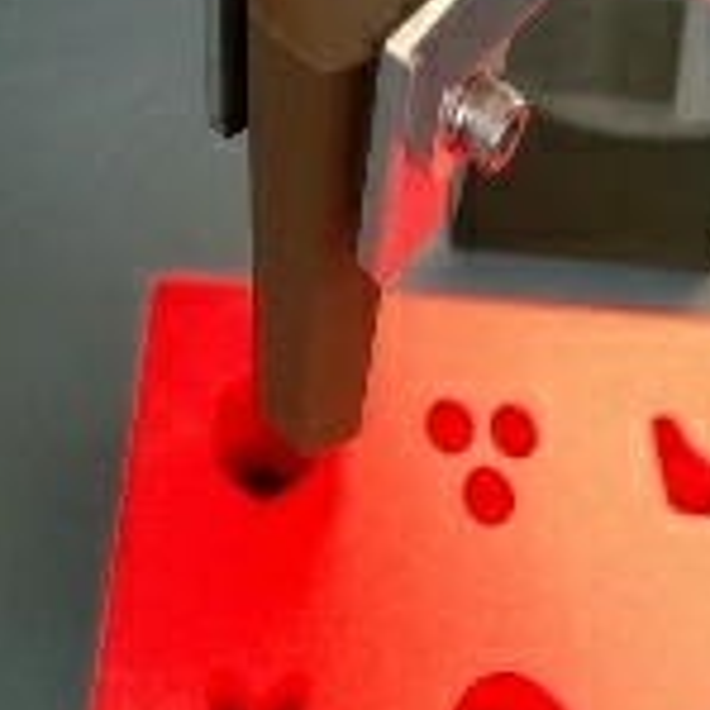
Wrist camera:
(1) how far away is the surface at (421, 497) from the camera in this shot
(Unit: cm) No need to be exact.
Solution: 22
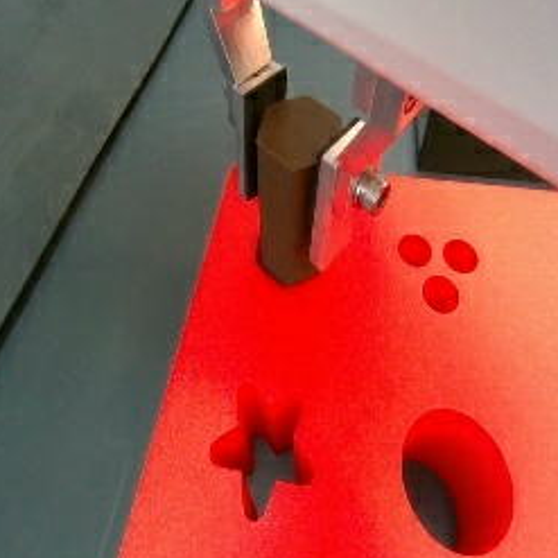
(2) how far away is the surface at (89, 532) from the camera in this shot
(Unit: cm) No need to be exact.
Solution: 16
